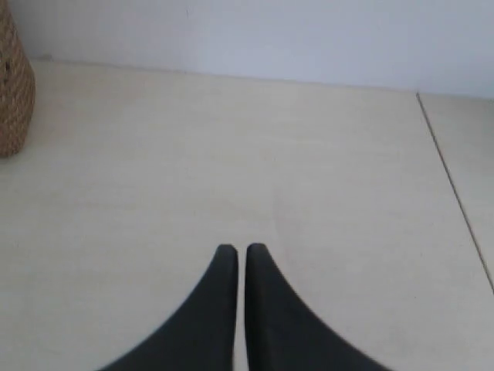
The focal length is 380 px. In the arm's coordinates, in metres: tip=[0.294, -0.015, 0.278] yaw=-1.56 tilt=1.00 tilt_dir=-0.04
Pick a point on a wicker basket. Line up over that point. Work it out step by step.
Wicker basket: at (16, 71)
Spot straight below the gripper: below the picture
Gap right in the picture: about -0.240 m
Gap up in the picture: about 0.299 m
Picture right, in the arm's axes = (cos(yaw), sin(yaw)) = (cos(-1.56), sin(-1.56)) = (0.011, -1.000)
Picture up, in the arm's axes = (-sin(yaw), cos(yaw)) = (1.000, 0.011)
Move = gap right * picture right + gap up * picture up = -0.240 * (0.011, -1.000) + 0.299 * (1.000, 0.011) = (0.296, 0.243) m
Target = tip + move = (0.294, -0.015) + (0.296, 0.243) = (0.590, 0.228) m
Length of the move = sqrt(0.296^2 + 0.243^2) = 0.383 m
Lined up to begin with (within 0.02 m)? 0.383 >= 0.02, so no
